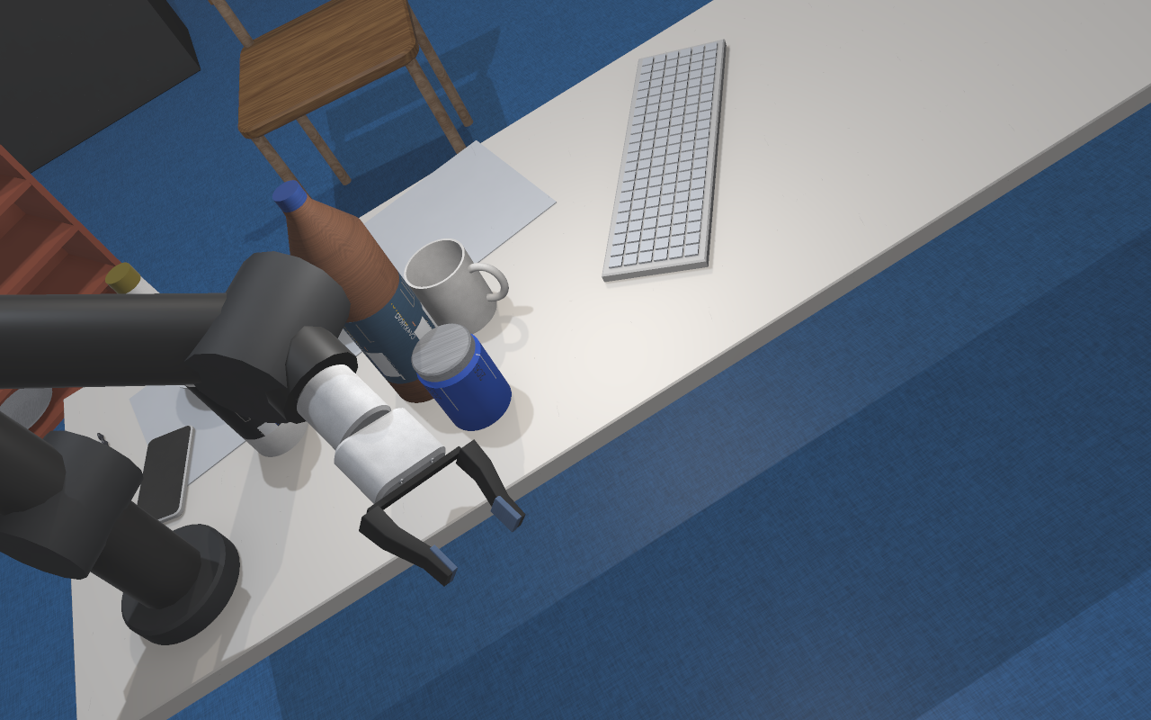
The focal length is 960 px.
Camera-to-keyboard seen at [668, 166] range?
124 cm
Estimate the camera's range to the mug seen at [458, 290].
116 cm
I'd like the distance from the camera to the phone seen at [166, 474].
124 cm
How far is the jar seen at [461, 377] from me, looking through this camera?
103 cm
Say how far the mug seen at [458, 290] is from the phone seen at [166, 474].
45 cm
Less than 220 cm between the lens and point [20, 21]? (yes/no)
no
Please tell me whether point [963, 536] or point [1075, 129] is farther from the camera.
point [963, 536]
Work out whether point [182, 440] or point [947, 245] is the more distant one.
point [947, 245]
